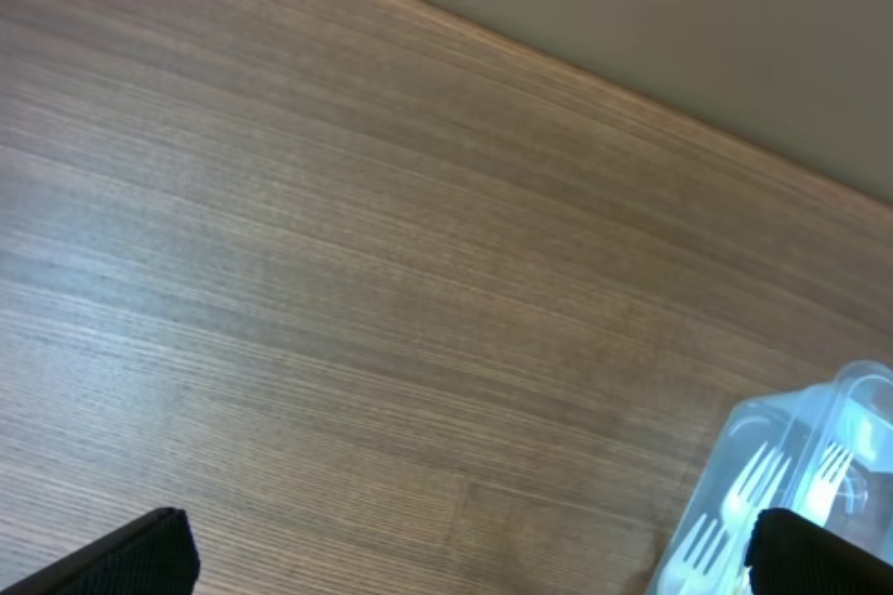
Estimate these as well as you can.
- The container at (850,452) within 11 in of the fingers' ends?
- nope
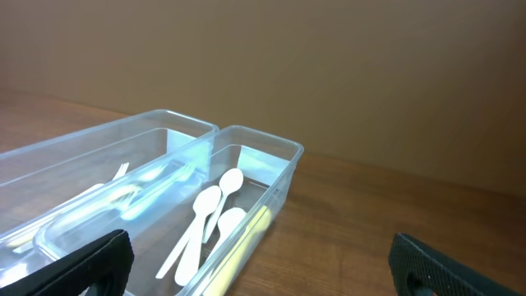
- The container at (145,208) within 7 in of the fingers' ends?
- nope
